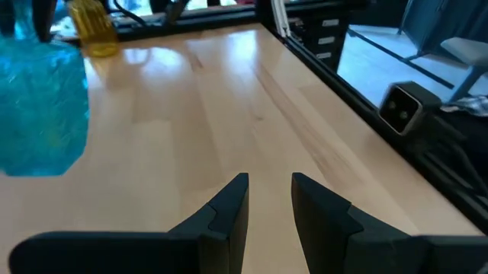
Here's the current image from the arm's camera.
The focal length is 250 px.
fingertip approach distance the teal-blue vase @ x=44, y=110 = 7.1 cm
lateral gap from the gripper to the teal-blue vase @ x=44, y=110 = left 15.2 cm
